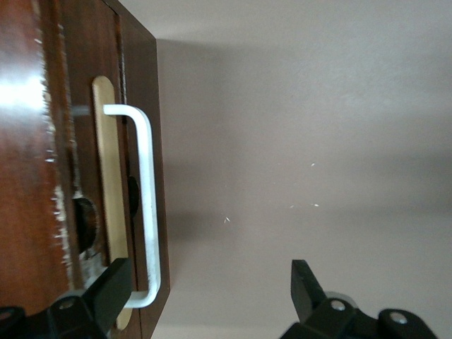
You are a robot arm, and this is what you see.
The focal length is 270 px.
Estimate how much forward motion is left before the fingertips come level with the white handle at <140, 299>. about 2 inches
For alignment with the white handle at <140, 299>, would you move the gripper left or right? left
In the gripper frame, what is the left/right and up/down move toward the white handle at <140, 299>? left: 2 inches, down: 2 inches
